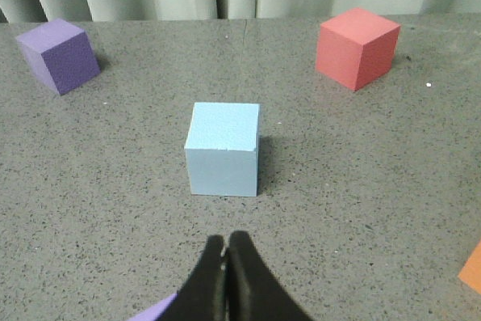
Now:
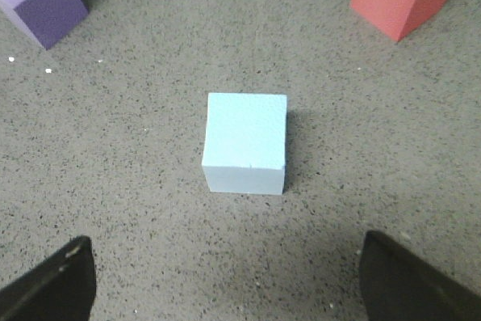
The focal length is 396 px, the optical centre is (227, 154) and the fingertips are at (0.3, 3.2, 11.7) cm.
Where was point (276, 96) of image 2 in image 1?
[250, 104]
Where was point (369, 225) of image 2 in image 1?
[335, 219]
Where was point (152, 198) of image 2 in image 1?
[137, 200]
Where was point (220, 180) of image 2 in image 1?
[200, 169]
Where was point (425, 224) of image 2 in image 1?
[386, 218]
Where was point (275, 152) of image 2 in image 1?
[248, 139]
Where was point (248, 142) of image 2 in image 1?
[225, 132]
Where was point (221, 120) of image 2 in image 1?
[204, 119]
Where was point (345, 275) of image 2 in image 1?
[314, 259]
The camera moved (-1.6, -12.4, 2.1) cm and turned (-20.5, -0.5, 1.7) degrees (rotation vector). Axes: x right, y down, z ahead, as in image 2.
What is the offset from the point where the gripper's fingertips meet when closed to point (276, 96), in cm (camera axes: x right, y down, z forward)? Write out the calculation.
Same point in image 1: (250, 104)
Lens distortion: small
Corrected for the turn = (250, 104) rotated by (20.5, 0.5, -1.7) degrees = (253, -55)
Shift in y = -55 - 96 = -151 px
Pixels from centre = -55 - 154 = -209 px
Depth = (focal length * move down - pixels from centre * move ahead) / shift = (396 * (-12.4) - (-209) * 2.1) / (-151) = (-4910.4 - (-438.9)) / (-151) = -4471.5 / (-151) = 29.6 cm
Right of the camera = (x - centre x) * depth / focal length = (276 - 227) * 29.6 / 396 = 3.7 cm
Down from the camera = (y - centre y) * depth / focal length = (96 - 154) * 29.6 / 396 = -4.3 cm
From the fingertips = (right, down, depth) - fingertips = (3.7, -4.3, 29.6) - (0.3, 3.2, 11.7) = (3.4, -7.5, 17.9) cm
If I closed now, would that point be between the fingertips? no
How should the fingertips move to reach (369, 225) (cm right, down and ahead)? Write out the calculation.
Same point in image 1: (335, 219)
Lens distortion: small
Corrected for the turn = (335, 219) rotated by (20.5, 0.5, -1.7) degrees = (339, 72)
Shift in y = 72 - 225 = -153 px
Pixels from centre = 72 - 154 = -82 px
Depth = (focal length * move down - pixels from centre * move ahead) / shift = (396 * (-12.4) - (-82) * 2.1) / (-153) = (-4910.4 - (-172.2)) / (-153) = -4738.2 / (-153) = 31.0 cm
Right of the camera = (x - centre x) * depth / focal length = (369 - 227) * 31.0 / 396 = 11.1 cm
Down from the camera = (y - centre y) * depth / focal length = (225 - 154) * 31.0 / 396 = 5.6 cm
From the fingertips = (right, down, depth) - fingertips = (11.1, 5.6, 31.0) - (0.3, 3.2, 11.7) = (10.8, 2.4, 19.3) cm
If I closed now, would that point be between the fingertips? no
